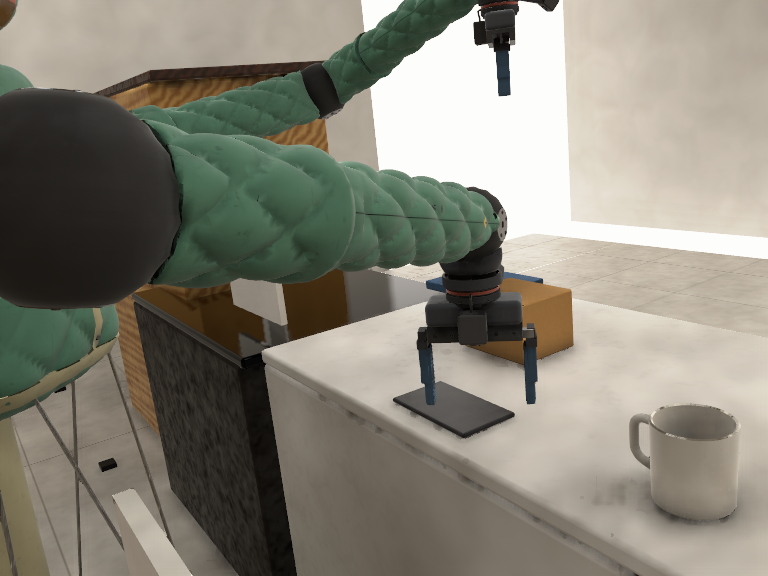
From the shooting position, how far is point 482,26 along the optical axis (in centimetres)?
113.8

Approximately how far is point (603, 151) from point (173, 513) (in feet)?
17.76

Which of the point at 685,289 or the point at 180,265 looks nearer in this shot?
the point at 180,265

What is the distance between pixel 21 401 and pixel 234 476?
0.98 metres

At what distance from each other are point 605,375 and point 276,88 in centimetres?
83.4

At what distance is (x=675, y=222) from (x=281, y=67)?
4833 mm

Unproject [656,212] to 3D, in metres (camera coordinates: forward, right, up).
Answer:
(6.158, 2.465, 0.683)

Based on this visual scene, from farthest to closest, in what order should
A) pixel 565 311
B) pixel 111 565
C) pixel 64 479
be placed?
1. pixel 64 479
2. pixel 111 565
3. pixel 565 311

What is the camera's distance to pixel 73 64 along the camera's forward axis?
4145 millimetres

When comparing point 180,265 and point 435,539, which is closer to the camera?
point 180,265

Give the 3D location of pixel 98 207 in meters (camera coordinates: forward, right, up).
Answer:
(0.317, -0.133, 0.037)

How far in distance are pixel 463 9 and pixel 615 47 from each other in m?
5.57

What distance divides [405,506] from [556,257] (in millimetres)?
4681

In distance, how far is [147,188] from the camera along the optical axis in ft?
1.10

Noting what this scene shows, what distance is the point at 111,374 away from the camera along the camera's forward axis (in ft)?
12.64

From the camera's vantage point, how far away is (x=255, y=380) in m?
1.60

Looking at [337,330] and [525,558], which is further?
[337,330]

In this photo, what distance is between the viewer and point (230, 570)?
202.1 centimetres

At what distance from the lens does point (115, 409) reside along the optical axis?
3340mm

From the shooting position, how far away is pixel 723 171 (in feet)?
18.24

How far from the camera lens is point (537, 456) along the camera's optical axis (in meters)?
0.88

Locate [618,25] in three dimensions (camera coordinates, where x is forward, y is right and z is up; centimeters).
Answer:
(605.3, 208.5, 233.4)

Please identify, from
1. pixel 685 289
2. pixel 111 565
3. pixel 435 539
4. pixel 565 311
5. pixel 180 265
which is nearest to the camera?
pixel 180 265
